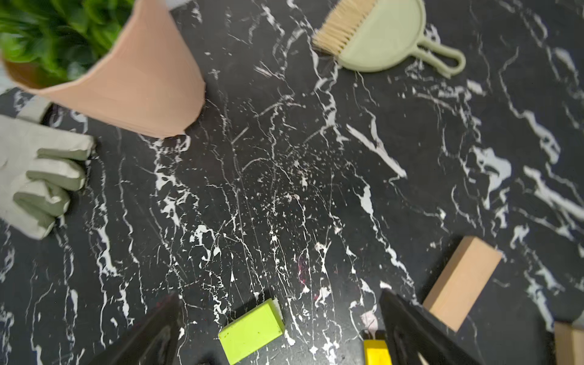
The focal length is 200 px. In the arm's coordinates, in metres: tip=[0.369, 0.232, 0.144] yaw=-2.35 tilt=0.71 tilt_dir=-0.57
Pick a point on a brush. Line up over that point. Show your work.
Brush: pixel (341, 28)
Where the gripper would land: (305, 265)
Offset right in the image: about 0.048 m
Offset up in the image: about 0.254 m
Image right, in the arm's axes = (cos(yaw), sin(yaw)) = (cos(-2.35), sin(-2.35)) = (-0.703, -0.711)
Image up, in the arm's axes = (-sin(yaw), cos(yaw)) = (0.711, -0.703)
Move = offset right * image right + offset up * image up = 0.048 * (-0.703, -0.711) + 0.254 * (0.711, -0.703) = (0.147, -0.213) m
Target = tip + move = (0.369, 0.232) + (0.147, -0.213) = (0.516, 0.019) m
Distance to move = sqrt(0.147^2 + (-0.213)^2) = 0.259 m
Lined up already (within 0.02 m)? 0.259 >= 0.02, so no
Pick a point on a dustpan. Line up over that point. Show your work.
Dustpan: pixel (379, 38)
Where the gripper would land: (305, 265)
Offset right in the image: about 0.091 m
Offset up in the image: about 0.237 m
Image right, in the arm's axes = (cos(yaw), sin(yaw)) = (cos(-2.35), sin(-2.35)) = (-0.703, -0.711)
Image up, in the arm's axes = (-sin(yaw), cos(yaw)) = (0.711, -0.703)
Move = offset right * image right + offset up * image up = 0.091 * (-0.703, -0.711) + 0.237 * (0.711, -0.703) = (0.105, -0.231) m
Target = tip + move = (0.369, 0.232) + (0.105, -0.231) = (0.474, 0.001) m
Distance to move = sqrt(0.105^2 + (-0.231)^2) = 0.254 m
Lined up already (within 0.02 m)? 0.254 >= 0.02, so no
